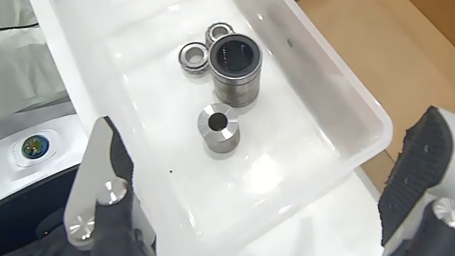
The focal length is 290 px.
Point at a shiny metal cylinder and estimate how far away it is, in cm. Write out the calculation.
Position in the image: (234, 56)
Edge pixels: (235, 34), (235, 106)
Span in the image = 106 - 34 = 72 px
Actual span: about 7.5 cm
Depth = focal length * actual span / span in the image = 290 * 7.5 / 72 = 30.2 cm
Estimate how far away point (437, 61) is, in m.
0.348
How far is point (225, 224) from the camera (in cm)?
27.7
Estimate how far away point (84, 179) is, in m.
0.089
